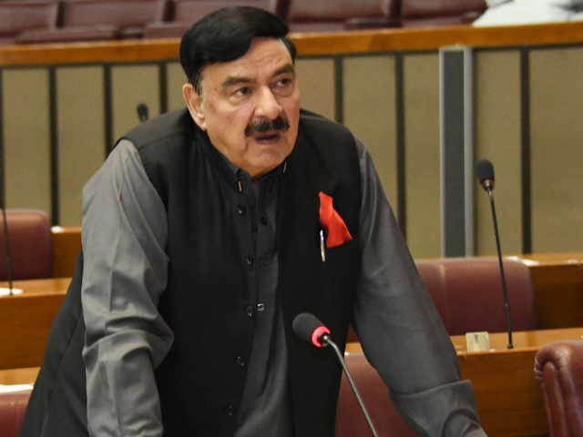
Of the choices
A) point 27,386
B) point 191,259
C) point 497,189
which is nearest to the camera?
point 191,259

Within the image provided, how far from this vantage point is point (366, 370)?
171 inches

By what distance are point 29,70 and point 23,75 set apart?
6 cm

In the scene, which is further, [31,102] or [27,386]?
[31,102]

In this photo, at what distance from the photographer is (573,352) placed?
4137mm

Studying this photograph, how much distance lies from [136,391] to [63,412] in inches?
16.2

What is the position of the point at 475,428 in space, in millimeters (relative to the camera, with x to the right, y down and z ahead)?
(280, 320, 3059)

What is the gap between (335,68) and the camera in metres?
11.9

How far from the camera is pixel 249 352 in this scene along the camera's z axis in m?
3.15

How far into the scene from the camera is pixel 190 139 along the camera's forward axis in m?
3.28

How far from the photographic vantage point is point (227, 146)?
10.2ft

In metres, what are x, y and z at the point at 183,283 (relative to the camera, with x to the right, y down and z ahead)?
(-0.17, 0.10, 3.09)

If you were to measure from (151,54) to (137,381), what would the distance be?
976 cm

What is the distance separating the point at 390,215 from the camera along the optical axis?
3.42 m

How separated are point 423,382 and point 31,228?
5926 mm

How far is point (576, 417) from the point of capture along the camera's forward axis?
4118mm

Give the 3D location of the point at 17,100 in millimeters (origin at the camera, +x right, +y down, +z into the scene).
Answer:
(-1777, -766, 13003)

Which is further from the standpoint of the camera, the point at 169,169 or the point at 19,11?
the point at 19,11

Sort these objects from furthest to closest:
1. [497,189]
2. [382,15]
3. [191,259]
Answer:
[382,15] → [497,189] → [191,259]

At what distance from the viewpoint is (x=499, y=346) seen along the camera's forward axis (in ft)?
20.0

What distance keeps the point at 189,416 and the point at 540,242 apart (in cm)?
842

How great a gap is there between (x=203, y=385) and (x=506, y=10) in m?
9.47

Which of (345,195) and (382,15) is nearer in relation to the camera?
(345,195)
